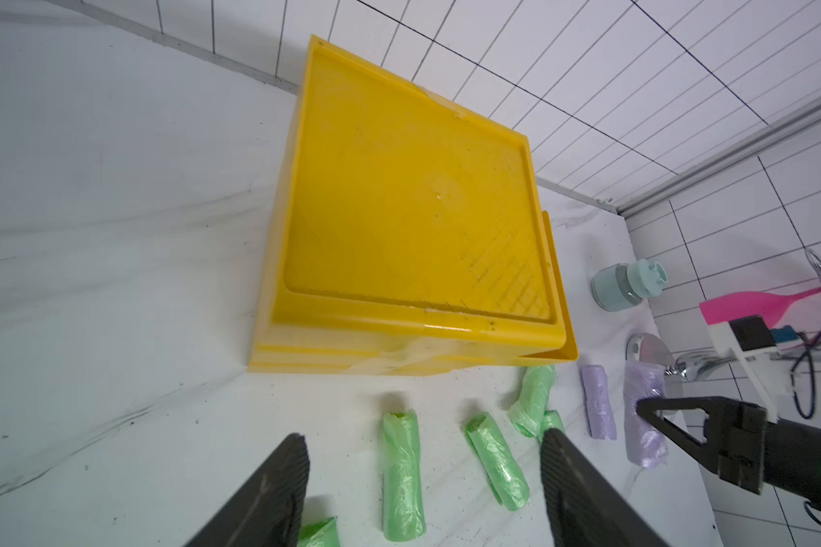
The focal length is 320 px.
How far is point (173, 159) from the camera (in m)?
0.36
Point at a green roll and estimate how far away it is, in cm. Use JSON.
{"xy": [401, 474], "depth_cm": 33.1}
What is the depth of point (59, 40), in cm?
34.3
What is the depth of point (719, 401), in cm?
31.0
